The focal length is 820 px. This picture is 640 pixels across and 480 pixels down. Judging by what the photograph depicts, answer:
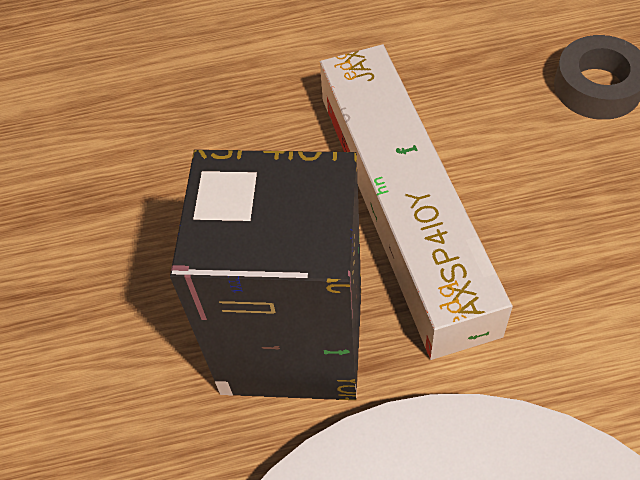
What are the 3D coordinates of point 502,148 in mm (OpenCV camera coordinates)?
(115, -57, 515)

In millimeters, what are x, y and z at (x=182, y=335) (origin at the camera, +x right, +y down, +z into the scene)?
(-77, 53, 458)

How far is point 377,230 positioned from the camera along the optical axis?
484mm

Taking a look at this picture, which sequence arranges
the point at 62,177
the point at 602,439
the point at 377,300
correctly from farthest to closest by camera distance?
the point at 62,177 → the point at 377,300 → the point at 602,439

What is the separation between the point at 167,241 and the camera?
49.2 centimetres

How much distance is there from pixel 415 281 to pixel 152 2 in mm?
320

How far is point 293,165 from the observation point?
35.5cm

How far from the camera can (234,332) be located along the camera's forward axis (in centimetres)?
37.0

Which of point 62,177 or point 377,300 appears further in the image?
point 62,177

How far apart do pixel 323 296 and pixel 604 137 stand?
26.7 cm

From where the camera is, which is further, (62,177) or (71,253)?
(62,177)

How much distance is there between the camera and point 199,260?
33.2cm

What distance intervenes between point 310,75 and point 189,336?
205mm

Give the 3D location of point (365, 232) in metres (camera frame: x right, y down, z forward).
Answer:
(0.027, -0.004, 0.487)

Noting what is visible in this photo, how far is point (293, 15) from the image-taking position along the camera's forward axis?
1.936ft

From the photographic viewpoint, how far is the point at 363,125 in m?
0.482

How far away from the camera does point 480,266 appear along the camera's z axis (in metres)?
0.427

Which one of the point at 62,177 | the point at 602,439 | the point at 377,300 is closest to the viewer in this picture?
the point at 602,439

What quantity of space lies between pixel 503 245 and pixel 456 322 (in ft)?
0.280

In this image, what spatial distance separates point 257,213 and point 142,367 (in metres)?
0.151

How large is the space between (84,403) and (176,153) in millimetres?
172

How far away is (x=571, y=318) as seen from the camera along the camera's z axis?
449mm

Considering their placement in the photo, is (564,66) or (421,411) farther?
(564,66)
